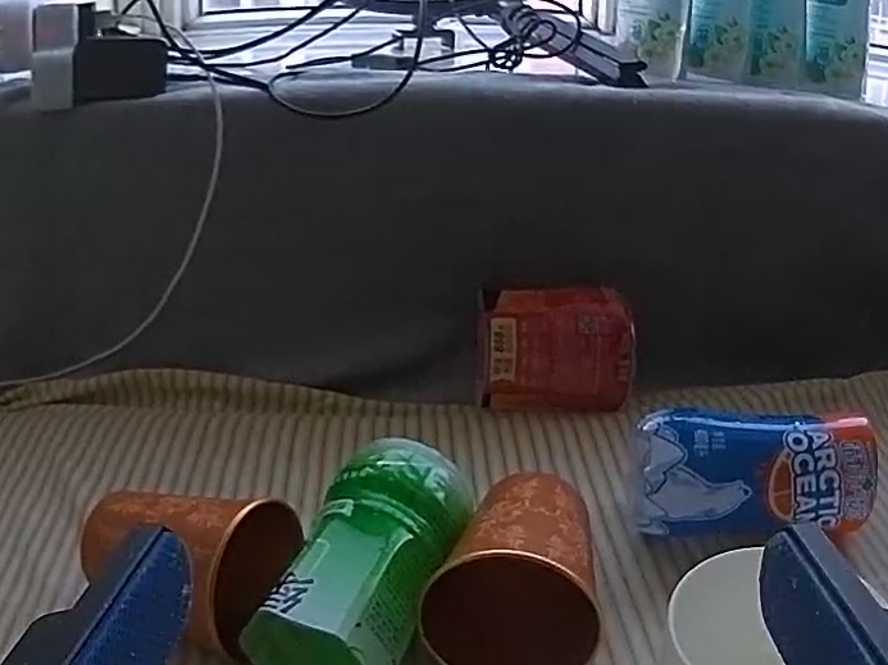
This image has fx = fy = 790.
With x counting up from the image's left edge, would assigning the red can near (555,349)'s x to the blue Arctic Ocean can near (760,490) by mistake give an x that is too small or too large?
too small

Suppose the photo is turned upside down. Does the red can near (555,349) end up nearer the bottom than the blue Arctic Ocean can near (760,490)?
yes

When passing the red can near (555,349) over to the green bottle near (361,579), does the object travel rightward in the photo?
no

